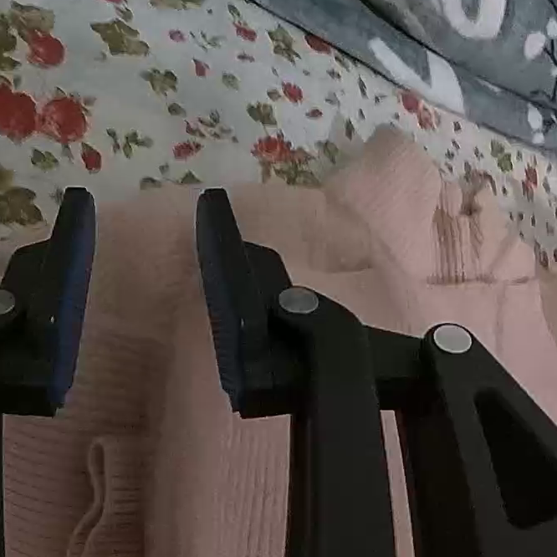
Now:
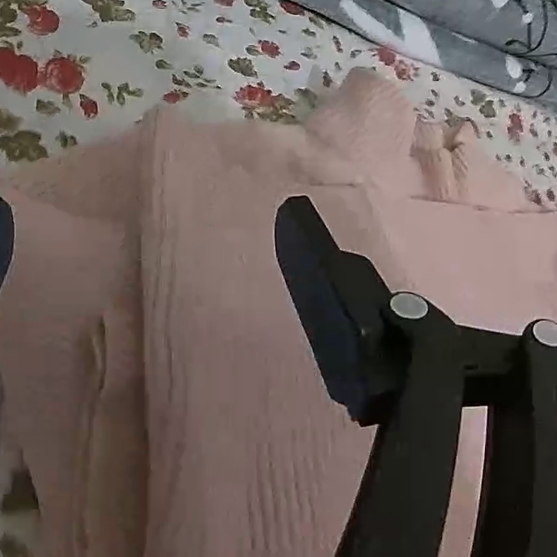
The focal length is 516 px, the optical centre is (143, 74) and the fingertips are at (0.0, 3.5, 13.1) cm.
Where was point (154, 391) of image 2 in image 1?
[153, 529]
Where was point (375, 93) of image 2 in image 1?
[400, 152]
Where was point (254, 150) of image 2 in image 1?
[269, 217]
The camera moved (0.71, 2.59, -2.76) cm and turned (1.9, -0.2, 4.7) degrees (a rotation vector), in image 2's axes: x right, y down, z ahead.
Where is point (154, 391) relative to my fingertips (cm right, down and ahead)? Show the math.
Match in image 1: (153, 529)
Lens distortion: too large to triangulate
Depth by eye ≈ 12.7 cm
Right of the camera ≈ 0.3 cm
Down from the camera ≈ 9.1 cm
Offset = (right, down, depth) - fingertips = (0.3, 9.1, 12.7) - (0.0, 3.5, 13.1) = (0.3, 5.6, -0.4) cm
Would the fingertips close on that exact spot? no
